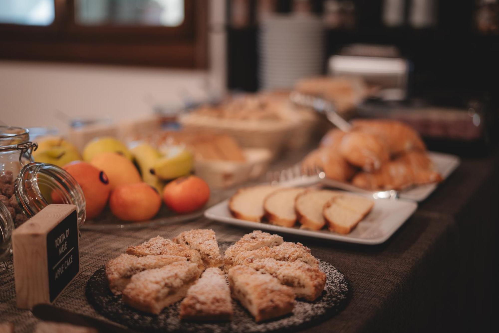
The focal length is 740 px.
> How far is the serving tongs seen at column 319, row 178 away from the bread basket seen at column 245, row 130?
About 29.6 cm, straight-line.
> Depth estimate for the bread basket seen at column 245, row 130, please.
About 150.2 cm.
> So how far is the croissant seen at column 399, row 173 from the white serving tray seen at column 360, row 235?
Approximately 27.3 cm.
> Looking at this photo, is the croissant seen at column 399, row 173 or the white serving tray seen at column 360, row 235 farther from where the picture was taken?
The croissant sits farther back.
